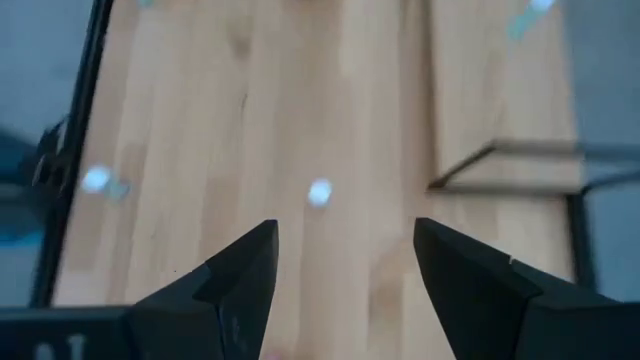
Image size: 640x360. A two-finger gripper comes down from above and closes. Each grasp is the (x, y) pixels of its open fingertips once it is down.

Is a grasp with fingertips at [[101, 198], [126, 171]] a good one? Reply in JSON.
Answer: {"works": true}

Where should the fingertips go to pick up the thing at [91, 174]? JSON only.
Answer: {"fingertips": [[103, 199], [118, 166]]}

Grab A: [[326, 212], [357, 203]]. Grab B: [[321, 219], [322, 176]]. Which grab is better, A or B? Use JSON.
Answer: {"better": "B", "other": "finger_hits_object"}

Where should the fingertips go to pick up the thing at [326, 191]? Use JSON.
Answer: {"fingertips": [[303, 196], [336, 198]]}

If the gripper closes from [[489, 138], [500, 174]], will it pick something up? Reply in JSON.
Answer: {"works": true}

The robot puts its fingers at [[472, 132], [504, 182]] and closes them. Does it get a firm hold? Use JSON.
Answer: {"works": true}

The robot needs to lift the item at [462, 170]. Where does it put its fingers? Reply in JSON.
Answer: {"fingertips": [[501, 141], [509, 169]]}

